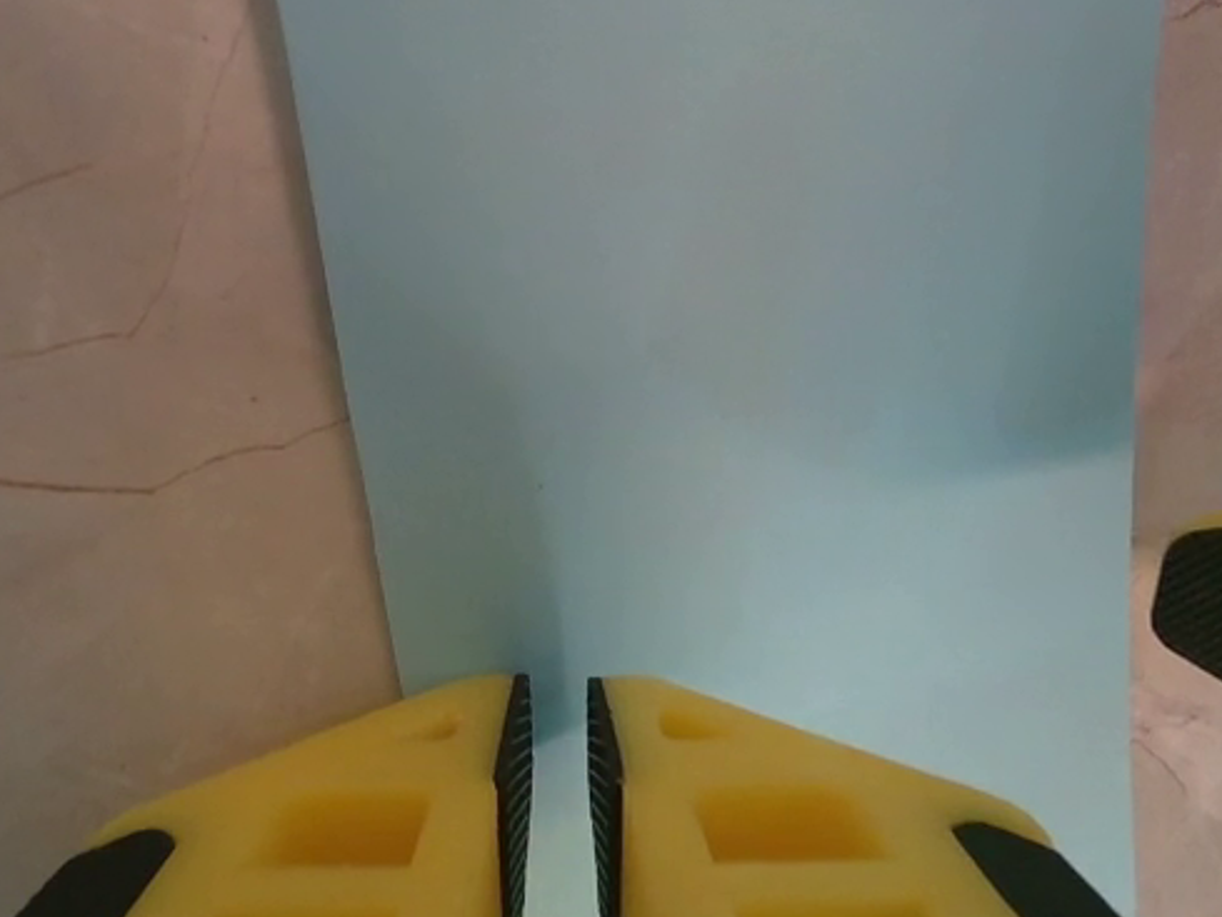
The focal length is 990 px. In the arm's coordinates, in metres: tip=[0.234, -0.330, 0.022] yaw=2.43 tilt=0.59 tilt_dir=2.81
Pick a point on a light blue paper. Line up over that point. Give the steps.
Light blue paper: pixel (723, 73)
Spot straight below the gripper: (542, 708)
Error right in the image: about 0.017 m
Error up in the image: about 0.060 m
Image right, in the arm's axes = (cos(yaw), sin(yaw)) = (cos(2.43), sin(2.43)) = (-0.757, 0.653)
Image up, in the arm's axes = (-sin(yaw), cos(yaw)) = (-0.653, -0.757)
Move = error right * image right + error up * image up = 0.017 * (-0.757, 0.653) + 0.060 * (-0.653, -0.757) = (-0.052, -0.034) m
Goal = tip + move = (0.234, -0.330) + (-0.052, -0.034) = (0.182, -0.364) m
Length of the move = sqrt((-0.052)^2 + (-0.034)^2) = 0.062 m
Lined up before the move (within 0.02 m)? 0.062 >= 0.02, so no
